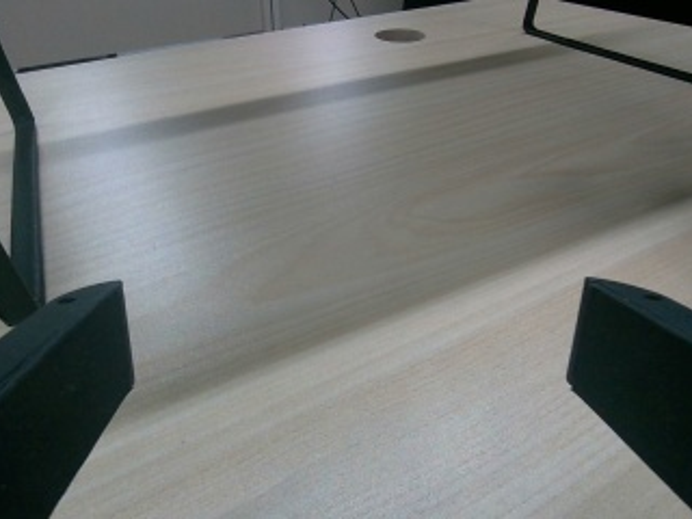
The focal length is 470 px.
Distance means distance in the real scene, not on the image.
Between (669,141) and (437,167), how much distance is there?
0.197 m

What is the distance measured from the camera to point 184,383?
0.628 ft

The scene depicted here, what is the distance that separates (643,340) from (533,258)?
193 millimetres

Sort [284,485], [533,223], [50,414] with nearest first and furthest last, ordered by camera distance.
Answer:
[50,414]
[284,485]
[533,223]

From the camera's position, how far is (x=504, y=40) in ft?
2.060

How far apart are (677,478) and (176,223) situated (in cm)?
26.5

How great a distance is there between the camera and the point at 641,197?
32.3cm

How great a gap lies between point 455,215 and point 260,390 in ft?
0.558

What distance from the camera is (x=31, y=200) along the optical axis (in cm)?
28.8

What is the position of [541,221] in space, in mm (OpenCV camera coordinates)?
(119, -23, 296)

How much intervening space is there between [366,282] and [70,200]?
209mm

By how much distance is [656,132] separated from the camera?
1.324 ft

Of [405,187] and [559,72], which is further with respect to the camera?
[559,72]

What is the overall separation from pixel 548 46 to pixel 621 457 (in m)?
0.569

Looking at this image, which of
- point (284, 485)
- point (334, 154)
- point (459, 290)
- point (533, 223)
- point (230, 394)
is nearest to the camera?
point (284, 485)

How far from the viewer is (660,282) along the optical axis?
0.838 feet

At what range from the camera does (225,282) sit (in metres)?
0.242

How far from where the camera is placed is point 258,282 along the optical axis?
0.797 feet

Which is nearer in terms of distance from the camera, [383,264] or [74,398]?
[74,398]

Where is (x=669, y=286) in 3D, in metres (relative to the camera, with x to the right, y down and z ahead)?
(0.166, 0.014, 0.253)

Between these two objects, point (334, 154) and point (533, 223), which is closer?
point (533, 223)

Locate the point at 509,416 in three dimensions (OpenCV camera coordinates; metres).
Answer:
(0.063, 0.061, 0.187)

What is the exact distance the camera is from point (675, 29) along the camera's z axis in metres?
0.682
